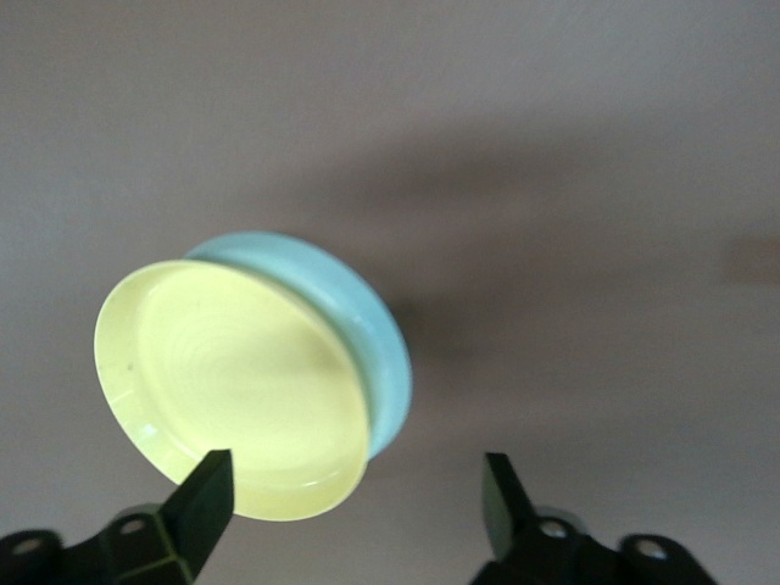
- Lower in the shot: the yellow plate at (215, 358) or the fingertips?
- The fingertips are lower in the shot.
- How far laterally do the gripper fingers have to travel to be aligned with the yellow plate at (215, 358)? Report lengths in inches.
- Just about 3.5 in left.
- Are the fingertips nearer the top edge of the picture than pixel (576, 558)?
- Yes.
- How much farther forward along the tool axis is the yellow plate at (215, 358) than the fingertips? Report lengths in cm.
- 10.3 cm.
